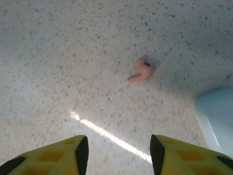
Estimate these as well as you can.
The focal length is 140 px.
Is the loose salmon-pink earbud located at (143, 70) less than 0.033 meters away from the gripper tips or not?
No.
